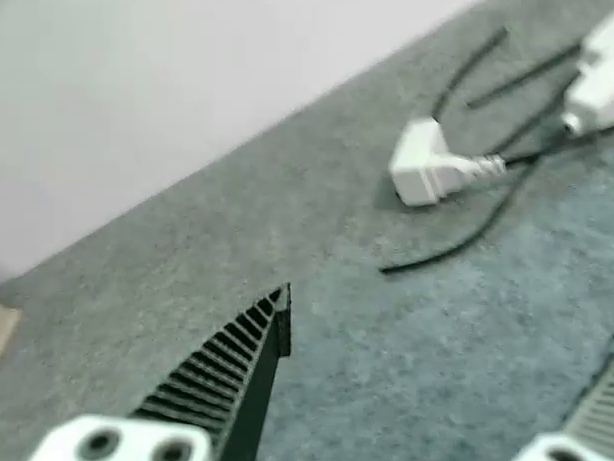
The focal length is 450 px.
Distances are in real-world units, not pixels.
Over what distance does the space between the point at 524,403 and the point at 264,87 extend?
341 millimetres

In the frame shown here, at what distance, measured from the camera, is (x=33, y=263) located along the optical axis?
0.517 metres

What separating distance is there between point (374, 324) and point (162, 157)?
0.309 metres

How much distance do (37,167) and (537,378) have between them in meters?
0.461

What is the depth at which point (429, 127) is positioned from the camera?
10.57 inches

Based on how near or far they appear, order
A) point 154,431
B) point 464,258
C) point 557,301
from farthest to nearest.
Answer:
point 464,258 → point 557,301 → point 154,431

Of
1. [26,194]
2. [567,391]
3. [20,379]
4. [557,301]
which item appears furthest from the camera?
[26,194]

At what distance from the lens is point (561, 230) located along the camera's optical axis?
8.51 inches

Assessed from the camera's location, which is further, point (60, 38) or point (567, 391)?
point (60, 38)

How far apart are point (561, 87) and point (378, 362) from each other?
20.3 centimetres

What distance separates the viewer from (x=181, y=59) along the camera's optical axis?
1.310ft

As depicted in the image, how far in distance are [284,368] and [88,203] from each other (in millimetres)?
333

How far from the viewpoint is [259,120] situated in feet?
1.448

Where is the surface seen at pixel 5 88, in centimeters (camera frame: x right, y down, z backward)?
(-26.4, -12.4, -39.6)

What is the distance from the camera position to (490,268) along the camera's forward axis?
0.223m

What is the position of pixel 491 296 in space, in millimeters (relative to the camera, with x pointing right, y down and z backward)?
(87, 31, -213)

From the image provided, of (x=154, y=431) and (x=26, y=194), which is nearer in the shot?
(x=154, y=431)

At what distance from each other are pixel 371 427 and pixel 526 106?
0.214 meters

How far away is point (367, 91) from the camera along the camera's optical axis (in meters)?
0.392

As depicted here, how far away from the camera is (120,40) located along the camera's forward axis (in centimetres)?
38.4

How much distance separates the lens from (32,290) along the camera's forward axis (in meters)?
0.476

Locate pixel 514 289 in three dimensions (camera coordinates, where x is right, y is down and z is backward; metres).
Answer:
(0.096, 0.027, -0.210)

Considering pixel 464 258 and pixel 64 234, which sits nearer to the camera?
pixel 464 258
